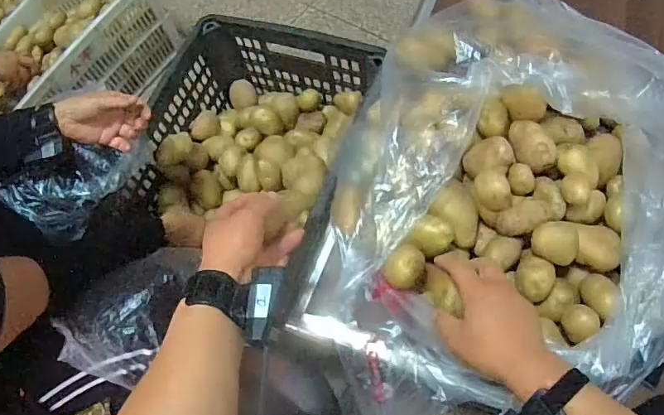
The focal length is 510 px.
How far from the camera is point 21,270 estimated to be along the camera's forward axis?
1.559ft

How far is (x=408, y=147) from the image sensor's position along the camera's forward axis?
59.9 cm

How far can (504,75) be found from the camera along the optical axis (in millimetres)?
553

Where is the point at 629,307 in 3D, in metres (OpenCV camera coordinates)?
(0.330, 0.092, 0.485)

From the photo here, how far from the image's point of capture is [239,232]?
475 mm

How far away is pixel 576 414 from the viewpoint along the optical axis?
13.68 inches

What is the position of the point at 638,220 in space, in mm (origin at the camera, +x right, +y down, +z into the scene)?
(364, -4, 529)

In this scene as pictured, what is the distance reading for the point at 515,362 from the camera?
1.365 ft

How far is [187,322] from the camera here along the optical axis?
0.398 metres

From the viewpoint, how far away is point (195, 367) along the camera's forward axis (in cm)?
35.5

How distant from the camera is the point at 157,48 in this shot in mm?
1138
